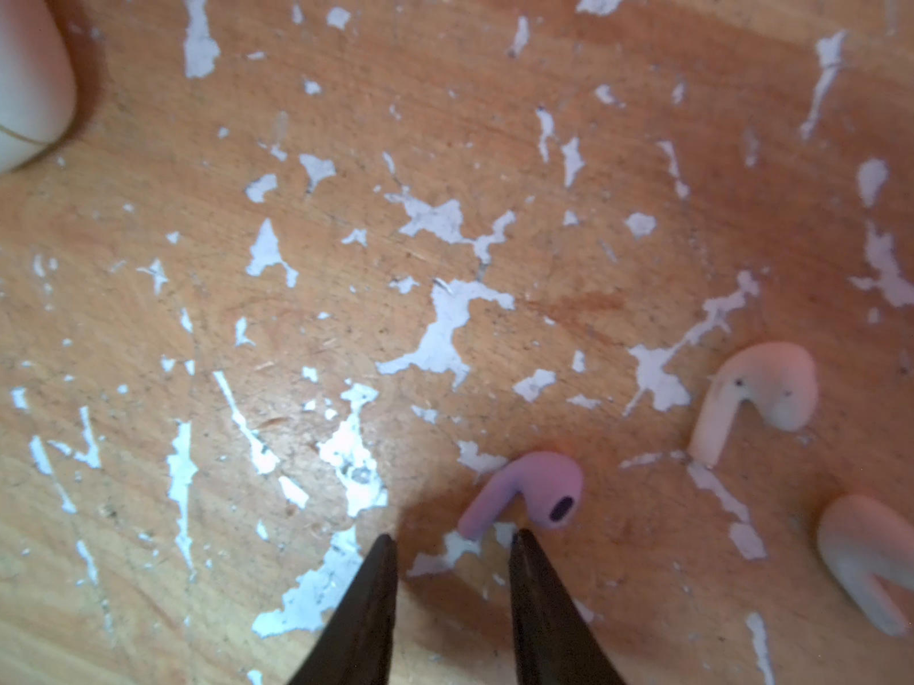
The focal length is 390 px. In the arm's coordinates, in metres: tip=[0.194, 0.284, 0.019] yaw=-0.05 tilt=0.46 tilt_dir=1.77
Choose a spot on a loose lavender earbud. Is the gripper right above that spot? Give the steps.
Loose lavender earbud: pixel (526, 494)
Going straight down, the gripper lands at: (453, 540)
Error right in the image: about 0.018 m
Error up in the image: about 0.014 m
Image right, in the arm's axes = (cos(yaw), sin(yaw)) = (cos(-0.05), sin(-0.05)) = (0.999, -0.050)
Image up, in the arm's axes = (-sin(yaw), cos(yaw)) = (0.050, 0.999)
Move = error right * image right + error up * image up = 0.018 * (0.999, -0.050) + 0.014 * (0.050, 0.999) = (0.019, 0.013) m
New position = tip + move = (0.194, 0.284) + (0.019, 0.013) = (0.213, 0.297) m
Distance to move = sqrt(0.019^2 + 0.013^2) = 0.023 m
Lined up (within 0.02 m)? 0.023 >= 0.02, so no
